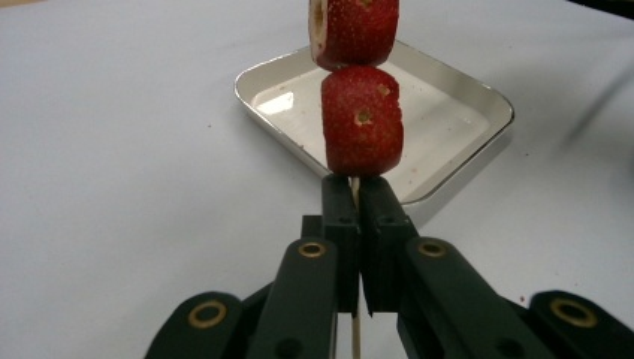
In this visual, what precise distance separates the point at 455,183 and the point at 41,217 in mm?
223

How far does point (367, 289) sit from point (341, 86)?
0.179 feet

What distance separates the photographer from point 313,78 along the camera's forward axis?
253mm

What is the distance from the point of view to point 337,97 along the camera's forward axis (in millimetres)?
90

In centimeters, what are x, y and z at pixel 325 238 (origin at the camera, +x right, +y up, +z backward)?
(0.2, -1.4, -7.8)

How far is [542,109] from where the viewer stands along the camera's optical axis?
9.97 inches

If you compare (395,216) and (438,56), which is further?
(438,56)

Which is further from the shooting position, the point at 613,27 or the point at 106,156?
the point at 613,27

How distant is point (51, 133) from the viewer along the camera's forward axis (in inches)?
7.82

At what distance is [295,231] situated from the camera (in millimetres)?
164

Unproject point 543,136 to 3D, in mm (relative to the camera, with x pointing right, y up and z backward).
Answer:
(162, 31, -231)

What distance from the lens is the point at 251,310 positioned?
2.52 inches

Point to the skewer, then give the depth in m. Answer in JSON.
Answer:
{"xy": [356, 186], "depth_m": 0.098}

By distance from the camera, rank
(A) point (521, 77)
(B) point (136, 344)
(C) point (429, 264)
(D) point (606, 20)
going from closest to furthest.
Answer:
(C) point (429, 264)
(B) point (136, 344)
(A) point (521, 77)
(D) point (606, 20)

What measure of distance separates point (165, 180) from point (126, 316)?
7.4cm

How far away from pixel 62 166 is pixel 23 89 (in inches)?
3.71

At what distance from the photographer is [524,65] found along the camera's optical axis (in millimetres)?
301

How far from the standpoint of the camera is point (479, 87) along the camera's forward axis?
23.7 centimetres
